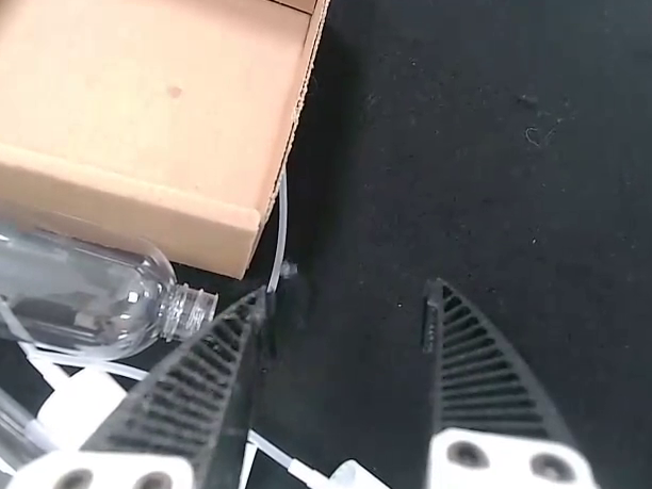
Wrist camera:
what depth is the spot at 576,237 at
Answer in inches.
~9.0 inches.
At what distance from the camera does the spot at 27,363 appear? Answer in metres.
~0.153 metres.
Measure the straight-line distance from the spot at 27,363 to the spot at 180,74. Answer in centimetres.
~12.9 centimetres.
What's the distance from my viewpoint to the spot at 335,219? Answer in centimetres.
~20.3 centimetres.
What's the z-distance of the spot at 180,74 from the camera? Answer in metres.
~0.209 metres.
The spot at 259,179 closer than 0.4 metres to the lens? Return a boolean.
True
